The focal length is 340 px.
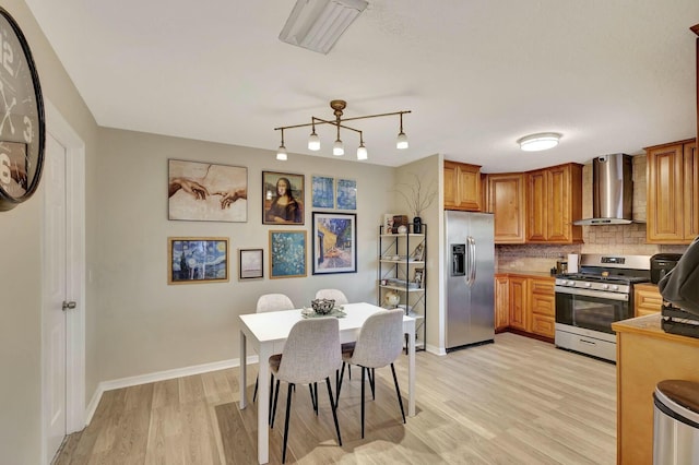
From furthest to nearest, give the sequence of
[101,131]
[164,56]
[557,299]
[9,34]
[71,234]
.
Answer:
1. [557,299]
2. [101,131]
3. [71,234]
4. [164,56]
5. [9,34]

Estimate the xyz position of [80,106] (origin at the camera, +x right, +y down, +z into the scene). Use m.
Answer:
(-1.98, -0.93, 2.49)

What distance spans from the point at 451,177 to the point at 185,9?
3570 mm

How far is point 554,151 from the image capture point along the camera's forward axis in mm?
3982

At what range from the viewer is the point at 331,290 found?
356cm

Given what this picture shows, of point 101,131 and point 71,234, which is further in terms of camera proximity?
point 101,131

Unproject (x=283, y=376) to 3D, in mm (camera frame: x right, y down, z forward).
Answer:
(-437, 951, 2238)

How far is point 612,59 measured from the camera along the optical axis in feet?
6.48

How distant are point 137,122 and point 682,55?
158 inches

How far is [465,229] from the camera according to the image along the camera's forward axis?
4383 millimetres

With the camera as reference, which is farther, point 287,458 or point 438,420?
point 438,420

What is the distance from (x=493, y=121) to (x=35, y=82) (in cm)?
308

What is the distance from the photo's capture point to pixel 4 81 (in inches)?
47.7

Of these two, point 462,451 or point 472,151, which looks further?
point 472,151

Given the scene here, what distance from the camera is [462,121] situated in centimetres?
302

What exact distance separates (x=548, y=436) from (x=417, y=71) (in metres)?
2.70

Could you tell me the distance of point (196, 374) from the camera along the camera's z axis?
354 cm

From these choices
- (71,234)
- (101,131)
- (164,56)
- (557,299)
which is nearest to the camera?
(164,56)

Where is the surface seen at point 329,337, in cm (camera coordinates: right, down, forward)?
(-14, 71, 227)

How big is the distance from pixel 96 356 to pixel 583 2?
4.29 meters

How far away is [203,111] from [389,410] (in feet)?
9.66

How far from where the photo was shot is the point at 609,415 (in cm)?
271

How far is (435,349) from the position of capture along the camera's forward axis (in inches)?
166
